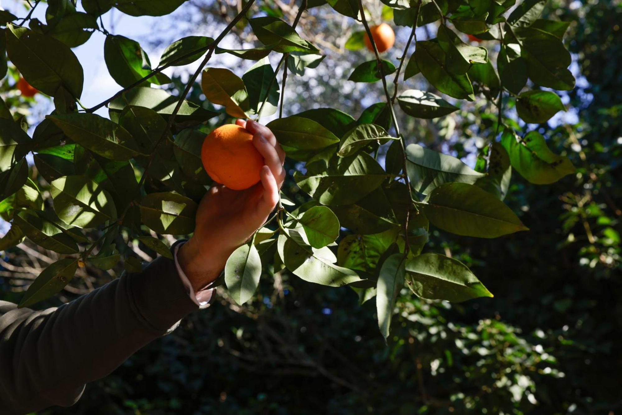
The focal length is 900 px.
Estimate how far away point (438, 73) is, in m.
1.121
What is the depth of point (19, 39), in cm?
101.8
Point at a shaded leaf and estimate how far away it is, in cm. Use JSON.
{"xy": [470, 212], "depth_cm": 103.8}
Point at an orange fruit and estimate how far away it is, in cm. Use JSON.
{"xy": [231, 157], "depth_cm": 100.9}
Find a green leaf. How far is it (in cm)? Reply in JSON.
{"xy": [160, 104], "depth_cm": 109.7}
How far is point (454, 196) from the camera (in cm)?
105.2
